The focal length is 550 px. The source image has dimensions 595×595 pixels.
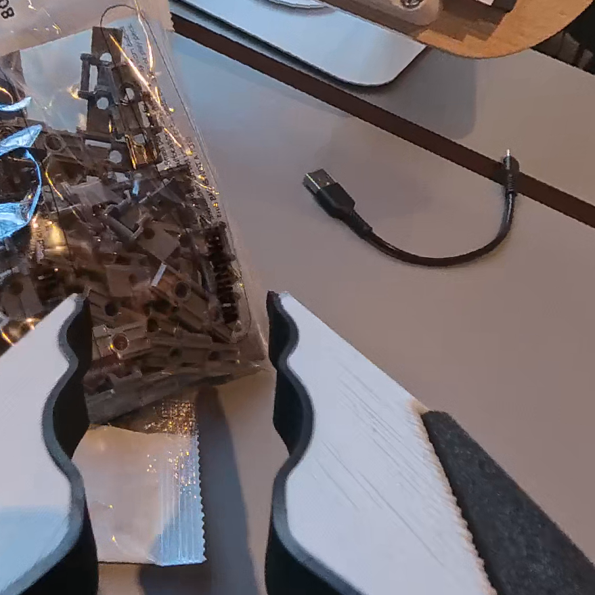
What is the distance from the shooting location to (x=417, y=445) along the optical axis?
0.302ft

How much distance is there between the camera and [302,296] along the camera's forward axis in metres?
0.256

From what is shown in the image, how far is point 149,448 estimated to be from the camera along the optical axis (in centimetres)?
18.2

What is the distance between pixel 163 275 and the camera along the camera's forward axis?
0.163 metres

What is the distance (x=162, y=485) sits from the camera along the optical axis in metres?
0.177

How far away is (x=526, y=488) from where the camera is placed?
22.8cm

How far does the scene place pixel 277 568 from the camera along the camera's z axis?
7.2cm
